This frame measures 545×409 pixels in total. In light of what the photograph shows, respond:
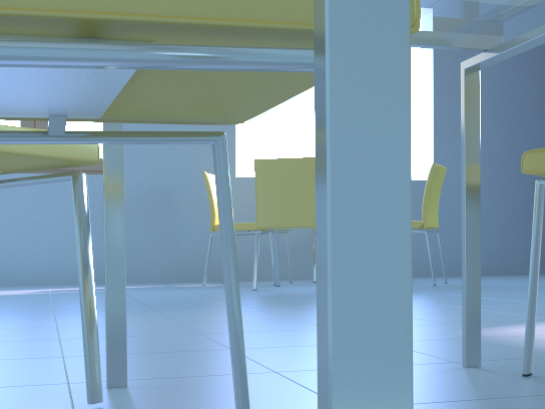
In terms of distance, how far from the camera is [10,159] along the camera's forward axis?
1194 millimetres

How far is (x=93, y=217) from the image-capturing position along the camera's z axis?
19.3ft

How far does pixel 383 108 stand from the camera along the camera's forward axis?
12.4 inches

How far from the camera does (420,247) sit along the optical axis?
21.1 feet

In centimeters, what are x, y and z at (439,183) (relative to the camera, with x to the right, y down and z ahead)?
(98, -12, 517)

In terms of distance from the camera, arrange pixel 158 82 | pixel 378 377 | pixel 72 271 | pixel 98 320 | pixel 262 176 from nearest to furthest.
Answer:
pixel 378 377, pixel 158 82, pixel 98 320, pixel 262 176, pixel 72 271

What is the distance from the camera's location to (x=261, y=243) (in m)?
6.15

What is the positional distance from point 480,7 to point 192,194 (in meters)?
4.79

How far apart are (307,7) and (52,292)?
4538 millimetres

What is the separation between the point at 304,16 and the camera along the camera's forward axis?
0.49m

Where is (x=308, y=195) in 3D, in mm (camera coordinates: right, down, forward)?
(189, -44, 4707)

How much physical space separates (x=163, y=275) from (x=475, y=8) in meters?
4.81

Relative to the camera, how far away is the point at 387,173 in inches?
12.4

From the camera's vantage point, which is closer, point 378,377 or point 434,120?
point 378,377

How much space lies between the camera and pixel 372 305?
12.2 inches

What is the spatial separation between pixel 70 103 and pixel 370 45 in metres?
0.43

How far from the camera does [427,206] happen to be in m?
5.05

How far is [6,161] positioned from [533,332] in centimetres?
86

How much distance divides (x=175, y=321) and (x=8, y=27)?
231cm

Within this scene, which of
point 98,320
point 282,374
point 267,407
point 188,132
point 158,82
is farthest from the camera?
point 98,320

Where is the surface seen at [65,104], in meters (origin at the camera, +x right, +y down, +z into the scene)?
(-0.16, -0.08, 0.71)

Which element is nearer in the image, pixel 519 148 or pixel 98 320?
pixel 98 320

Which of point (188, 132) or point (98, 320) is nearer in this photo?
point (188, 132)
